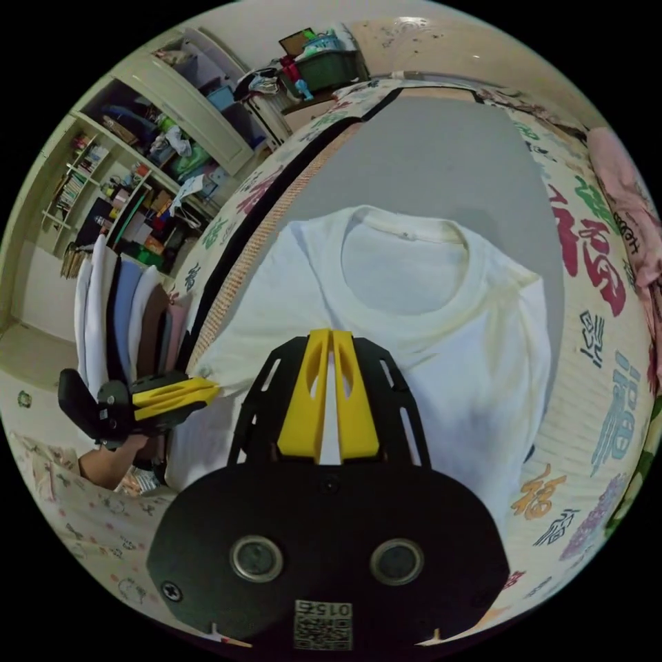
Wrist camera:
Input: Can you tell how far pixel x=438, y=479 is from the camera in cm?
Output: Approx. 4.5 centimetres.
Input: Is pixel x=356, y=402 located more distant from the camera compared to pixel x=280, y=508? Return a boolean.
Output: True
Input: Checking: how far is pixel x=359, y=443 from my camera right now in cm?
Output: Approx. 6.3 centimetres.
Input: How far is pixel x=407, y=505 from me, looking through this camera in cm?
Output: Approx. 4.0 centimetres.
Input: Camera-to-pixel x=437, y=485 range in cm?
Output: Approx. 4.3 centimetres.
